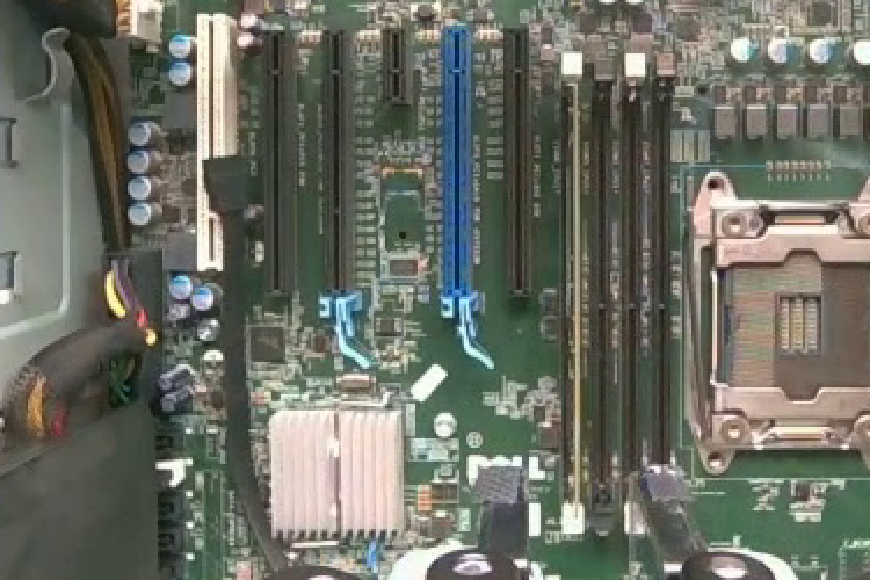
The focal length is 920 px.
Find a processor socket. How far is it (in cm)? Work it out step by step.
Pixel: (799, 286)
Edge pixels: (800, 200), (800, 448)
Apparent size = 448 − 200 = 248 px
Actual size ≈ 8.4 cm
Distance = focal length × actual size / apparent size = 920 × 8.4 / 248 = 31.2 cm
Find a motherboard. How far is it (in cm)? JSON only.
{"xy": [738, 270], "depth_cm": 31.0}
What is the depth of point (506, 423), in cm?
31.5
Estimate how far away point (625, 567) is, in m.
0.315
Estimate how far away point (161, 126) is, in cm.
31.8
